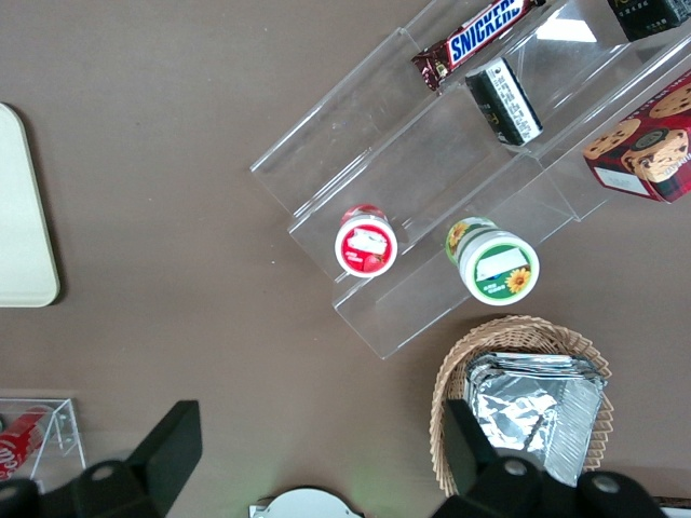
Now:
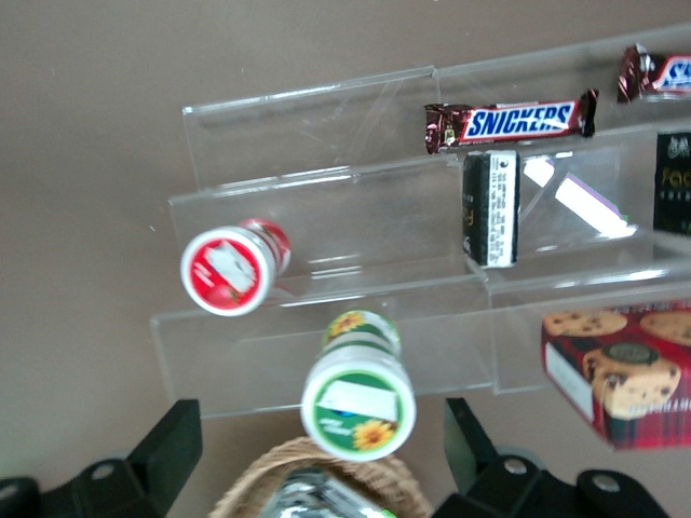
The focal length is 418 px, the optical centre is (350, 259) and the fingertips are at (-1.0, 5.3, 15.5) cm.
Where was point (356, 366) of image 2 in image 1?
[485, 247]
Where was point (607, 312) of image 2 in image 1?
[624, 122]
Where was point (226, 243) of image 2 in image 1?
[356, 229]
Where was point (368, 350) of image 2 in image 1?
[485, 235]
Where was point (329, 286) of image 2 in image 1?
[421, 225]
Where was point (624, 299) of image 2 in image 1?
[633, 105]
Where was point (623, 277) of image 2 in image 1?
[626, 89]
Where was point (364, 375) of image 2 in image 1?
[493, 248]
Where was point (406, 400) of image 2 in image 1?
[526, 248]
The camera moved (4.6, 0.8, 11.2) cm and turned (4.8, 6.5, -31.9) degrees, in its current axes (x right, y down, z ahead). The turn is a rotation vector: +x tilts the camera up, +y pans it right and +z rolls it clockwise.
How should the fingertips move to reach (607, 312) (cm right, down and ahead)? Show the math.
Same point in image 1: (624, 122)
Lens distortion: small, but the point shifts too little to triangulate reliably
Estimated depth ≈ 25.7 cm
Right of the camera ≈ 16.0 cm
Down from the camera ≈ 3.3 cm
Offset = (right, down, depth) - fingertips = (16.0, 3.3, 25.7) - (-1.0, 5.3, 15.5) = (17.0, -2.0, 10.2) cm
Between the fingers? no
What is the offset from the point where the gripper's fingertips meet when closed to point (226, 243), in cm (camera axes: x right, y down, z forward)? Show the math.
Same point in image 1: (356, 229)
Lens distortion: small
Corrected for the turn = (356, 229) rotated by (-4.8, -6.5, 31.9) degrees = (316, 257)
Parallax in x = 316 - 226 = 90 px
Pixels from centre = 316 - 350 = -34 px
Depth = (focal length · move right - pixels from centre · move ahead) / parallax = (418 · 4.6 - (-34) · 11.2) / 90 = (1922.8 - (-380.8)) / 90 = 2303.6 / 90 = 25.6 cm
Right of the camera = (x - centre x) · depth / focal length = (226 - 350) · 25.6 / 418 = -7.6 cm
Down from the camera = (y - centre y) · depth / focal length = (243 - 259) · 25.6 / 418 = -1.0 cm
Offset = (right, down, depth) - fingertips = (-7.6, -1.0, 25.6) - (-1.0, 5.3, 15.5) = (-6.6, -6.3, 10.1) cm
Between the fingers? no
